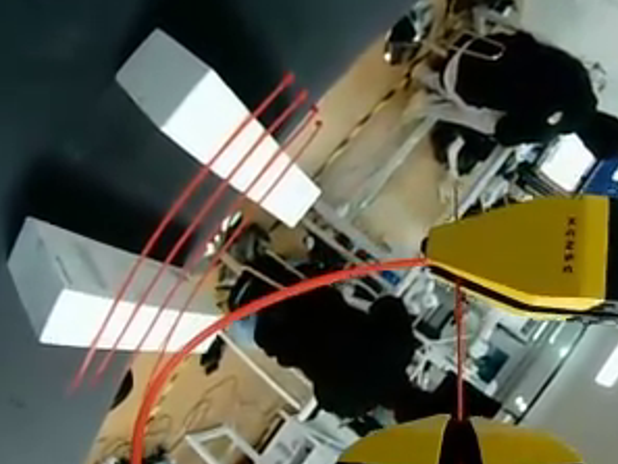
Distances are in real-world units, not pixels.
(1) I'm wondering how far pixel column 583, row 23 is from pixel column 323, row 142. Roughly is fine. Answer in a sentence.
Solution: Pixel column 323, row 142 and pixel column 583, row 23 are 6 ft apart.
(2) Does pixel column 558, row 34 or pixel column 402, row 277 sit farther from the camera? Answer in a sentence.
Solution: Between pixel column 558, row 34 and pixel column 402, row 277, the more distant from the lens is pixel column 558, row 34.
(3) Is pixel column 238, row 254 nearer to the camera than pixel column 583, row 23, or the other way round? Answer in a sentence.
Solution: Between pixel column 238, row 254 and pixel column 583, row 23, the nearer to the camera turns out to be pixel column 238, row 254.
(4) Report the depth value at pixel column 492, row 182. Roughly is fine. Answer in a sentence.
Solution: Looking through the camera, pixel column 492, row 182 is about 6 ft away.
(5) So how far away from us is pixel column 323, row 142 in this picture? Roughly is fine. Answer in a sentence.
Solution: Measured from the camera, pixel column 323, row 142 is 7 ft away.
(6) distance from camera to pixel column 490, row 408? Roughly is fine. Answer in a sentence.
Solution: Looking through the camera, pixel column 490, row 408 is about 6 ft away.
(7) Estimate, in the real 3D scene, the distance from pixel column 558, row 34 to pixel column 402, row 277. Roughly is fine. Answer in a sentence.
Solution: The actual distance between pixel column 558, row 34 and pixel column 402, row 277 is close to 7 ft.
